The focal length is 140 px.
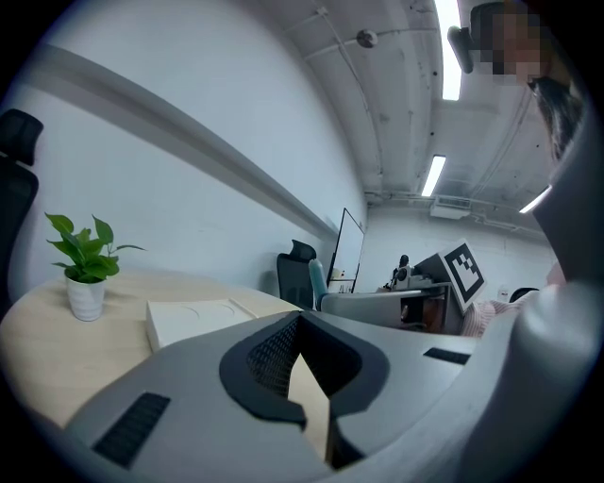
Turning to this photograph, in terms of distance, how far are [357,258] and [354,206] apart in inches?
44.16

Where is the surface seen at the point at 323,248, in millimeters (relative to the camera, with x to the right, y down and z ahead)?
(333, 151, 2119)

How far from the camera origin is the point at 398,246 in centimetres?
362.1

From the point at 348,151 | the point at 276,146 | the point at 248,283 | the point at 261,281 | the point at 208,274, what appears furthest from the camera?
the point at 348,151

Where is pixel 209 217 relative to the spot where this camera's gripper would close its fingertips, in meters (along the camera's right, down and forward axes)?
(-0.568, -0.182, 0.666)

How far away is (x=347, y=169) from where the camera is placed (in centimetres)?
231.6

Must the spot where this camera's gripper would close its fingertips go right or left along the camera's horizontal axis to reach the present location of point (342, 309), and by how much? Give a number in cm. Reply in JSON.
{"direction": "right", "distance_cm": 3.2}

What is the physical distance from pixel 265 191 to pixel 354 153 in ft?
7.82

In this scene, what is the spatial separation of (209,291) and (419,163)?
12.865 ft

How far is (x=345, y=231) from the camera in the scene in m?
1.81

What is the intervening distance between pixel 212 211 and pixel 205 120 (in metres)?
0.52

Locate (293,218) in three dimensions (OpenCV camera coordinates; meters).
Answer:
(-0.084, -0.210, 1.467)

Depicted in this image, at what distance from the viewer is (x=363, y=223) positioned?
12.446 feet

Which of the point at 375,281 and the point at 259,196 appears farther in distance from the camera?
the point at 375,281

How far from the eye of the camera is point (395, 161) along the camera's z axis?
8.411ft

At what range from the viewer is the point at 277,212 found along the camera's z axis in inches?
50.23

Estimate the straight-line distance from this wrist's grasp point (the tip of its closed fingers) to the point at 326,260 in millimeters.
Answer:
2190

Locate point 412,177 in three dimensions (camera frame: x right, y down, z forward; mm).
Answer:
(2699, -1471, 2772)

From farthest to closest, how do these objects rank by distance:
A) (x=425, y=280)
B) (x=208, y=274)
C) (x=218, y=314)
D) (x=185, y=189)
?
(x=208, y=274) > (x=185, y=189) > (x=218, y=314) > (x=425, y=280)

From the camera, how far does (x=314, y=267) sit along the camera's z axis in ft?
0.51

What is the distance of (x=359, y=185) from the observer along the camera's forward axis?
10.158 feet

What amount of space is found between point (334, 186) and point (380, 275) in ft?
10.05

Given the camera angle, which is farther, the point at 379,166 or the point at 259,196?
the point at 379,166

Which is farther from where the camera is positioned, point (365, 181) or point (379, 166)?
point (365, 181)

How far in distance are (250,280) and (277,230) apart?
50.6cm

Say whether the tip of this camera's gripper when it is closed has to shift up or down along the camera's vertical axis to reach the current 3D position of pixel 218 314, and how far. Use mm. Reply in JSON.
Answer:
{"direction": "down", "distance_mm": 140}

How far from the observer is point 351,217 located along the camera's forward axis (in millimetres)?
1962
